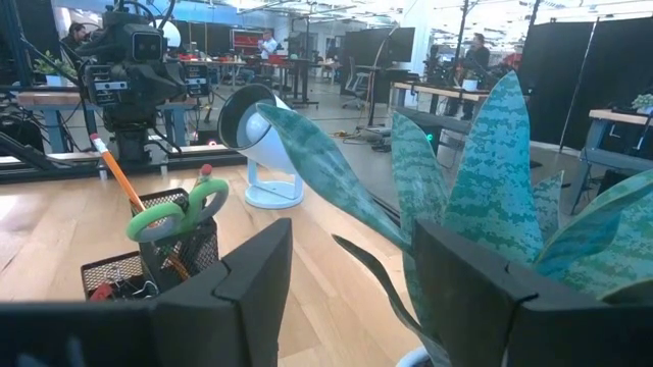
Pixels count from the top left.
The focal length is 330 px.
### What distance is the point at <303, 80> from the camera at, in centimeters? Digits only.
450.8

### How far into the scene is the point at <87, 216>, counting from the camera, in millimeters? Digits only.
500

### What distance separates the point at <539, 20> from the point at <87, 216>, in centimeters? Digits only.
440.9

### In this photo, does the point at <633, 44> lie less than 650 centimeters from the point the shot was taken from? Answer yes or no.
Yes.

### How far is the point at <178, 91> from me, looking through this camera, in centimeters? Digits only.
49.1

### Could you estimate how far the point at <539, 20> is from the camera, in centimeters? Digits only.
352.4

